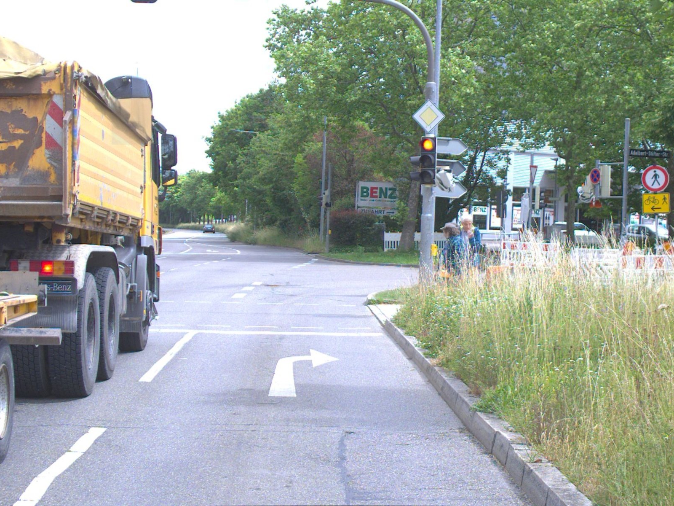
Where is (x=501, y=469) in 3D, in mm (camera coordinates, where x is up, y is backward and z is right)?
(-1364, -9160, 1039)

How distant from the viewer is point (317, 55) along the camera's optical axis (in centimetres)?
5857

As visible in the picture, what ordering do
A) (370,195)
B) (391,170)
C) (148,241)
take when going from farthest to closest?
(370,195)
(391,170)
(148,241)

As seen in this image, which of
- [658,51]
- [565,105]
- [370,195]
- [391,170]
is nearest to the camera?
[658,51]

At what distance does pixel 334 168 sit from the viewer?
76986 mm

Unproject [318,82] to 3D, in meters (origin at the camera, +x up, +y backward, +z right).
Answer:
(6.79, -58.00, -0.74)

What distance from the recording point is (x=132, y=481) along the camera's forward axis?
8.60 metres

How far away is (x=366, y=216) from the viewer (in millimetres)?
70788

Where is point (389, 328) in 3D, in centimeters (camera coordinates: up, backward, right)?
(-117, -2243, 81)

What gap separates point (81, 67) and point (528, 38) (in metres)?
56.4

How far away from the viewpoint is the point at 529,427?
382 inches

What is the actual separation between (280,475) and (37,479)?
1484mm

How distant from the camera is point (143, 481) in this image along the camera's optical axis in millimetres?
8663

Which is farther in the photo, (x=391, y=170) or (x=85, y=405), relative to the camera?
(x=391, y=170)

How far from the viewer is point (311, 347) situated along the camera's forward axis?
60.1ft

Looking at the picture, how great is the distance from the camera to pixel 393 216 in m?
72.2

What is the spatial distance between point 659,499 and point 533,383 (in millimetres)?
4460

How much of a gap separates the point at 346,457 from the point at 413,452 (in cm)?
48

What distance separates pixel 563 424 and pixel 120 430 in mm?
3500

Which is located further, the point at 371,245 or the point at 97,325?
the point at 371,245

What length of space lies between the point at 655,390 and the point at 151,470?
3.24 m

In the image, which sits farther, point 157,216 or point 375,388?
point 157,216

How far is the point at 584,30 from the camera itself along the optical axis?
53.9m
